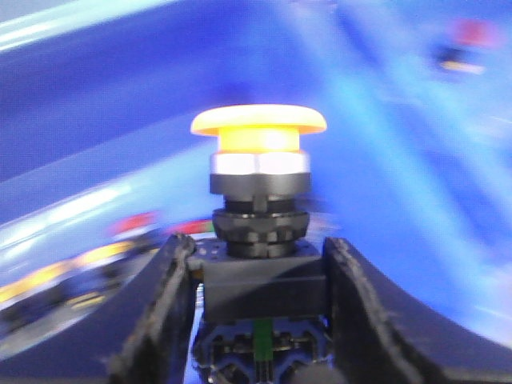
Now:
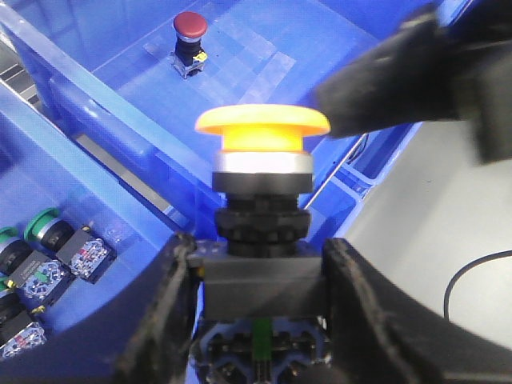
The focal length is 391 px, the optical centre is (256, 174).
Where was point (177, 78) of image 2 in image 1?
[416, 80]
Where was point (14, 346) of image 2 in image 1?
hidden
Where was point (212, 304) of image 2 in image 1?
moved
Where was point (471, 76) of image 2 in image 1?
out of view
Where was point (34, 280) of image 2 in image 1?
hidden
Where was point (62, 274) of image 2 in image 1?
hidden
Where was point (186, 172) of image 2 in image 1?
[474, 186]
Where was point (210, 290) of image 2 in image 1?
moved
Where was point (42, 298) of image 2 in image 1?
hidden
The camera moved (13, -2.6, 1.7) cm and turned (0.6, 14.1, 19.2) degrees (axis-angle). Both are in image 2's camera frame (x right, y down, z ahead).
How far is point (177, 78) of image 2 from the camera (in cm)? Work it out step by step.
Same point in image 1: (416, 80)
Lens distortion: small
With the camera's turn undone = (416, 80) rotated by (-0.6, -14.1, -19.2) degrees = (278, 60)
Disparity in x = 278 - 177 = 101 px
Pixels from centre = 278 - 256 = 22 px
Depth = (focal length * move right - pixels from centre * move ahead) / disparity = (391 * 13 - 22 * 1.7) / 101 = (5083 - 37.4) / 101 = 5045.6 / 101 = 50.0 cm
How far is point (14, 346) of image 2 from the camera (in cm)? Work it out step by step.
Same point in image 1: hidden, so can't triangulate
Estimated depth: about 32.1 cm
